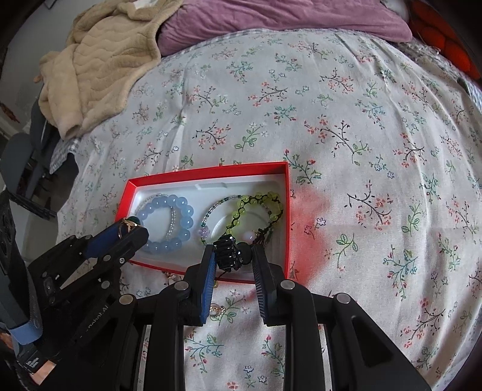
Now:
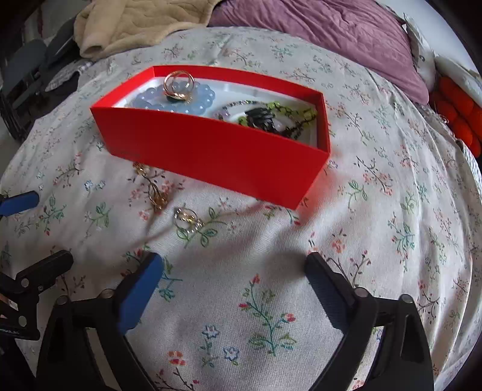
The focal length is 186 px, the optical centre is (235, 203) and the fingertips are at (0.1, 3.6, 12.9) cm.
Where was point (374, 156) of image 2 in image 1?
[370, 176]
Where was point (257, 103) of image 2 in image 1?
[229, 201]
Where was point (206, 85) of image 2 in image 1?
[182, 198]
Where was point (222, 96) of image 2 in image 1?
[198, 198]
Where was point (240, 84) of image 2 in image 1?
[209, 178]
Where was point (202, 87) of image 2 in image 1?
[180, 202]
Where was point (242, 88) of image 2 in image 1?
[212, 183]
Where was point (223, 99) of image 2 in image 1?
[200, 203]
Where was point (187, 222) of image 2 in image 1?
[215, 310]
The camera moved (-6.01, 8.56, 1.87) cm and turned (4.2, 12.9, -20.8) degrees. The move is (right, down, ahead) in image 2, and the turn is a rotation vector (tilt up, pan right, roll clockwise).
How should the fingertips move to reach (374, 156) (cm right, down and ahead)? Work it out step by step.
Match in image 1: (370, 176)
Lens distortion: too large to triangulate
Depth by eye ≈ 16.6 cm
Right of the camera ≈ 16.1 cm
Down from the camera ≈ -5.5 cm
From the fingertips = (right, down, depth) - fingertips = (16.1, -5.5, 16.6) - (0.1, 3.6, 12.9) = (16.0, -9.1, 3.7) cm
Would the fingertips close on that exact spot? no
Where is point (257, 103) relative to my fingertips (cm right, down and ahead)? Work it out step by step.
Match in image 1: (229, 201)
Lens distortion: too large to triangulate
Depth by eye ≈ 14.1 cm
Right of the camera ≈ 1.8 cm
Down from the camera ≈ -8.5 cm
From the fingertips = (right, down, depth) - fingertips = (1.8, -8.5, 14.1) - (0.1, 3.6, 12.9) = (1.7, -12.1, 1.2) cm
Would the fingertips close on that exact spot? no
